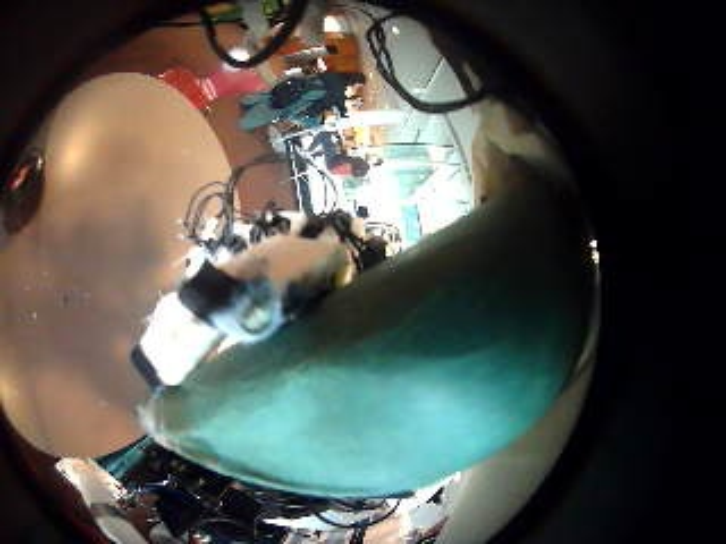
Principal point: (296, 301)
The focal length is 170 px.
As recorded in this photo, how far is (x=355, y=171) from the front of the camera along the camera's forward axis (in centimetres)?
199.8

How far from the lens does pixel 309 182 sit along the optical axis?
2.653 meters

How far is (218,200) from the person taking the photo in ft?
1.411

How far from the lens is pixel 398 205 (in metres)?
2.922

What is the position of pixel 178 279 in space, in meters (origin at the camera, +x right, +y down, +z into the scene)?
(-0.269, -0.049, 0.338)

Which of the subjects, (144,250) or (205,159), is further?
(205,159)

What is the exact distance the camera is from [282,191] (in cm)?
241.8

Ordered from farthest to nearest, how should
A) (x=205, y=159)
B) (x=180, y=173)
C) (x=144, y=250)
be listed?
(x=205, y=159)
(x=180, y=173)
(x=144, y=250)

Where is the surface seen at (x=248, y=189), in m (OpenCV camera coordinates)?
(-0.547, -1.292, 1.691)

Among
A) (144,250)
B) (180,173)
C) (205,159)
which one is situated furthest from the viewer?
(205,159)

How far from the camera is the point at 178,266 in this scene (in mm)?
336

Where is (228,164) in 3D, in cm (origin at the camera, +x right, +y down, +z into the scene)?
(-22.4, -45.2, 43.7)

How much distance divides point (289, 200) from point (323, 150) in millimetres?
998

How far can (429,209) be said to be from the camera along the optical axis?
265.7cm

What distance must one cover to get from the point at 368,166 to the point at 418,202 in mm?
1728

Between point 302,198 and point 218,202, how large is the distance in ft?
9.578

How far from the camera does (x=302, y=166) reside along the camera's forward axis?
8.012 ft

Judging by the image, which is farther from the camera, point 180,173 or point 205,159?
point 205,159

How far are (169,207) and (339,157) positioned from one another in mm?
2591

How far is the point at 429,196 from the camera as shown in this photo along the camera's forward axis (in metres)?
2.588

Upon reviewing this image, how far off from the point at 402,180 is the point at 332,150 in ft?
6.133

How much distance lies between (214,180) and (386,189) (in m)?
3.732
